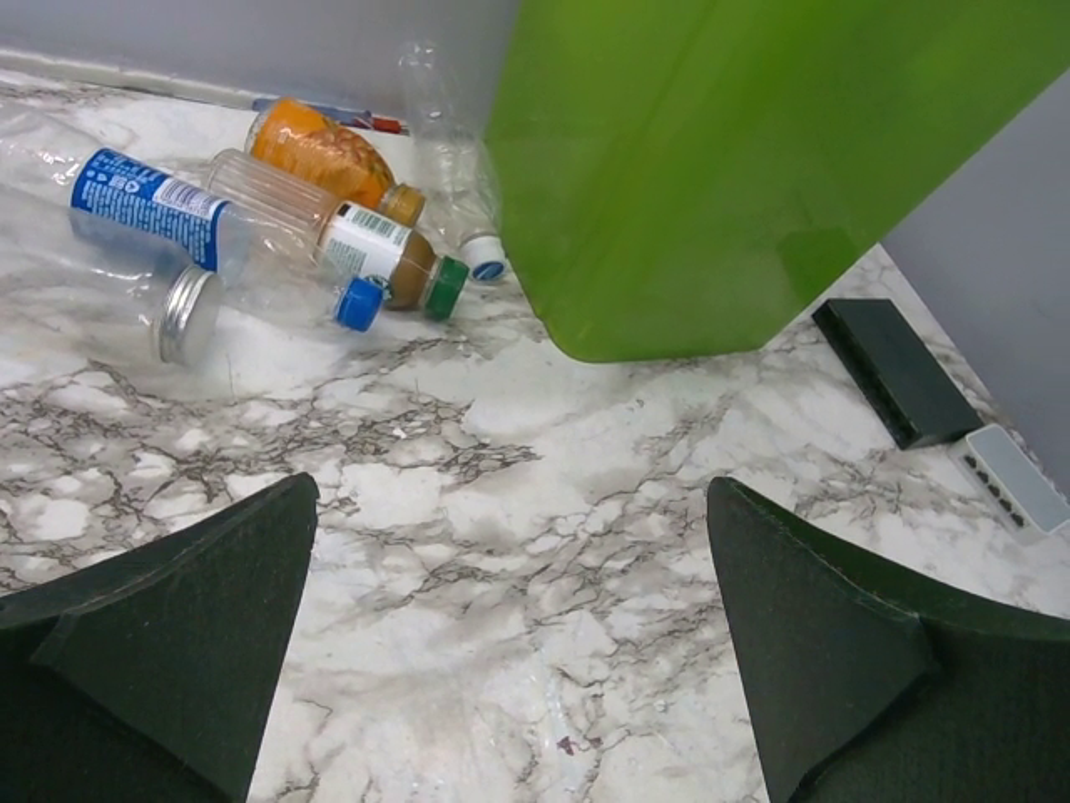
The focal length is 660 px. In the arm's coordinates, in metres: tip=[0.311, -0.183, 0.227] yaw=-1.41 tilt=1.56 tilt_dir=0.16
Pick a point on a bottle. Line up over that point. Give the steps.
Bottle: pixel (298, 141)
Spot straight below the gripper: (359, 718)
Offset right in the picture ≈ -0.109 m
Offset up in the picture ≈ 0.329 m
Picture right, in the arm's axes = (cos(yaw), sin(yaw)) = (cos(-1.41), sin(-1.41)) = (0.160, -0.987)
Picture up, in the arm's axes = (-sin(yaw), cos(yaw)) = (0.987, 0.160)
Move = offset right * picture right + offset up * picture up = -0.109 * (0.160, -0.987) + 0.329 * (0.987, 0.160) = (0.307, 0.160) m
New position = tip + move = (0.311, -0.183) + (0.307, 0.160) = (0.618, -0.023) m
Length of the move = sqrt(0.307^2 + 0.160^2) = 0.346 m
Already lined up (within 0.02 m)? 0.346 >= 0.02, so no
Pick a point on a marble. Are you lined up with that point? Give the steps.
Marble: pixel (510, 634)
Spot straight below the gripper: (359, 718)
Offset right in the picture ≈ 0.072 m
Offset up in the picture ≈ 0.049 m
Picture right, in the arm's axes = (cos(yaw), sin(yaw)) = (cos(-1.41), sin(-1.41)) = (0.160, -0.987)
Picture up, in the arm's axes = (-sin(yaw), cos(yaw)) = (0.987, 0.160)
Move = offset right * picture right + offset up * picture up = 0.072 * (0.160, -0.987) + 0.049 * (0.987, 0.160) = (0.060, -0.063) m
New position = tip + move = (0.311, -0.183) + (0.060, -0.063) = (0.371, -0.246) m
Length of the move = sqrt(0.060^2 + (-0.063)^2) = 0.087 m
Lined up (within 0.02 m)? 0.087 >= 0.02, so no
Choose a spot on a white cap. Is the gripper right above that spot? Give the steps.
White cap: pixel (485, 255)
Spot straight below the gripper: (359, 718)
Offset right in the picture ≈ 0.031 m
Offset up in the picture ≈ 0.311 m
Picture right, in the arm's axes = (cos(yaw), sin(yaw)) = (cos(-1.41), sin(-1.41)) = (0.160, -0.987)
Picture up, in the arm's axes = (-sin(yaw), cos(yaw)) = (0.987, 0.160)
Move = offset right * picture right + offset up * picture up = 0.031 * (0.160, -0.987) + 0.311 * (0.987, 0.160) = (0.312, 0.019) m
New position = tip + move = (0.311, -0.183) + (0.312, 0.019) = (0.623, -0.164) m
Length of the move = sqrt(0.312^2 + 0.019^2) = 0.313 m
Lined up (within 0.02 m)? 0.313 >= 0.02, so no
